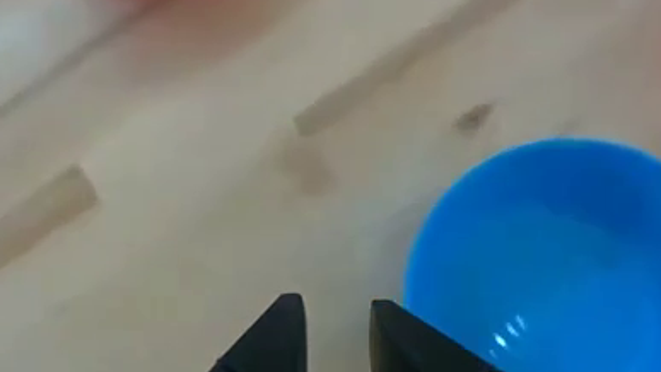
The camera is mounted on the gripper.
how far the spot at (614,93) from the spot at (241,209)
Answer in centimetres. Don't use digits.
eighteen centimetres
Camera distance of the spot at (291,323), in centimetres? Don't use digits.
nine centimetres
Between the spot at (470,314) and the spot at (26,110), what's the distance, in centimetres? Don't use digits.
twenty-three centimetres
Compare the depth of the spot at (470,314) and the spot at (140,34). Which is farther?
the spot at (140,34)
